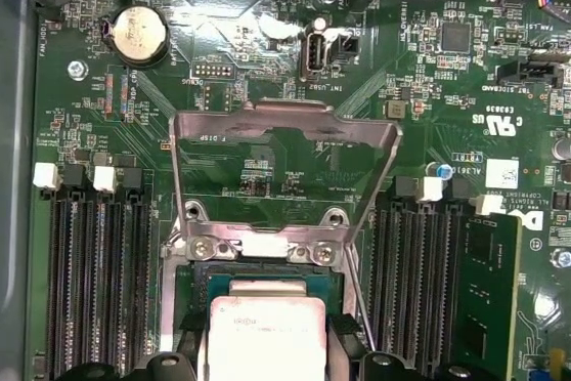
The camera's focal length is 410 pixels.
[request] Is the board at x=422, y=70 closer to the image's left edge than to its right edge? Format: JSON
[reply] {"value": "no"}
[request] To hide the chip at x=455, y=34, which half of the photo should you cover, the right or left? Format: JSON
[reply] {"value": "right"}
